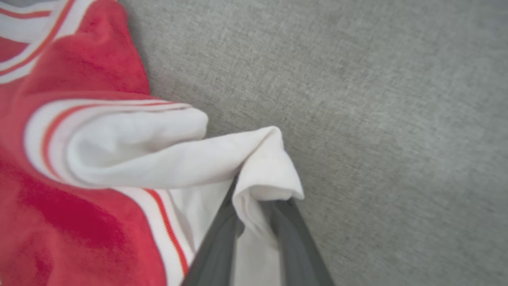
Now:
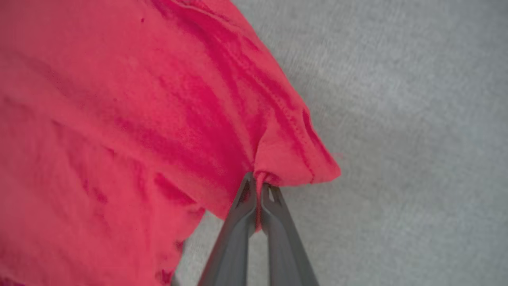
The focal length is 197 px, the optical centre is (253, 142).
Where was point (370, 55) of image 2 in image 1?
out of view
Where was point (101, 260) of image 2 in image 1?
out of view
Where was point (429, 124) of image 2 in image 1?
out of view
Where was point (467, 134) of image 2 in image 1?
out of view
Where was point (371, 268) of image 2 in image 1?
out of view
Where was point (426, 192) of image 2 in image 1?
out of view
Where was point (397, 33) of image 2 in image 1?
out of view
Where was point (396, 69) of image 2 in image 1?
out of view
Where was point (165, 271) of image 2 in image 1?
out of view
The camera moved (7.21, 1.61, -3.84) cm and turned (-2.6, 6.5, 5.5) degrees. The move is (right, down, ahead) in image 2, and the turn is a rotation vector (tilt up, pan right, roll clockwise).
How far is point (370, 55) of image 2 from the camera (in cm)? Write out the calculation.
In image 1: out of view, so can't triangulate
Depth ≈ 12.9 cm
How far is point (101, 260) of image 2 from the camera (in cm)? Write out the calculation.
In image 1: out of view, so can't triangulate
Depth ≈ 13.5 cm
